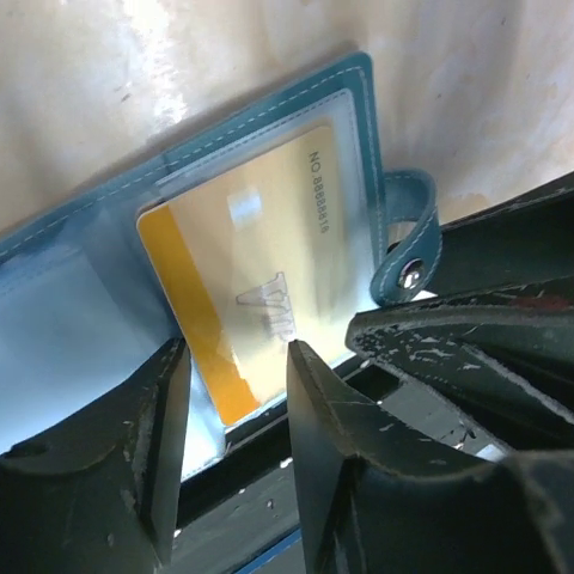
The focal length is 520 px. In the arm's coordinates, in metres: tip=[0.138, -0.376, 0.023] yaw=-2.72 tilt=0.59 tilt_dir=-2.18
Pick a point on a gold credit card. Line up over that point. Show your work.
Gold credit card: pixel (245, 239)
Going straight down, the gripper lands at: (226, 344)
Offset right in the picture ≈ 0.007 m
Offset up in the picture ≈ 0.032 m
Picture right, in the arm's axes = (cos(yaw), sin(yaw)) = (cos(-2.72), sin(-2.72)) = (-0.912, -0.409)
Picture up, in the arm's axes = (-sin(yaw), cos(yaw)) = (0.409, -0.912)
Move = offset right * picture right + offset up * picture up = 0.007 * (-0.912, -0.409) + 0.032 * (0.409, -0.912) = (0.007, -0.032) m
Target = tip + move = (0.138, -0.376) + (0.007, -0.032) = (0.145, -0.408) m
Distance to move = sqrt(0.007^2 + (-0.032)^2) = 0.033 m
Lined up before moving (within 0.02 m)? 0.033 >= 0.02, so no
